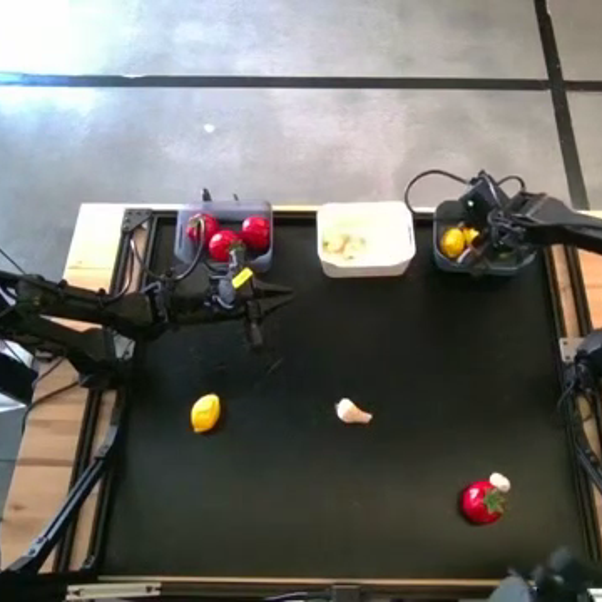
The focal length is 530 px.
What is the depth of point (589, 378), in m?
0.939
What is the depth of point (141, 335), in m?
0.854
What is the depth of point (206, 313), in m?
0.900
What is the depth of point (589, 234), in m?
0.750
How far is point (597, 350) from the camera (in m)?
0.899
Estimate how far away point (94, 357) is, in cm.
89.7
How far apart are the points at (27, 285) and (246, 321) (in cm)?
33.5
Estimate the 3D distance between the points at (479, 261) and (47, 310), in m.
0.720
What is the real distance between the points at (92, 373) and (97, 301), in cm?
18.7
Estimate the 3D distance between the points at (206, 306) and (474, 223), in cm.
49.8
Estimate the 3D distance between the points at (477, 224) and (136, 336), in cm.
62.2
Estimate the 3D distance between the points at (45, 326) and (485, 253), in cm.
76.1
